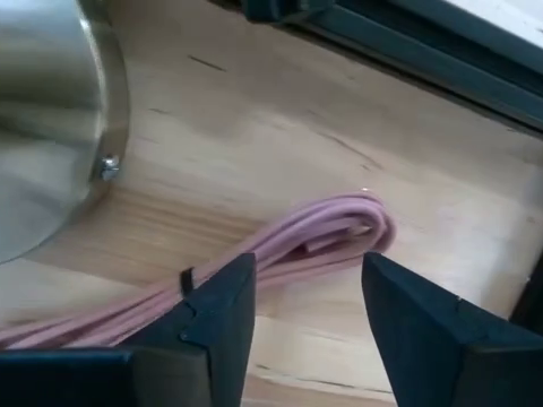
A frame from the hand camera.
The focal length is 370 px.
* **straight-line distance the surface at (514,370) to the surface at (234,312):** 4.9 centimeters
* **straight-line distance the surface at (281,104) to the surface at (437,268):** 9.0 centimeters
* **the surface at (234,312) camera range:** 7.6 centimeters
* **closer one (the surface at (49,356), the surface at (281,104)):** the surface at (49,356)
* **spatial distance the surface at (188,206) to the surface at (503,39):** 11.3 centimeters
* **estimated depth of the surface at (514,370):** 4.7 centimeters
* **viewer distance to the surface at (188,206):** 12.9 centimeters
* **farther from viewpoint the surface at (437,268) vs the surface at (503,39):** the surface at (437,268)
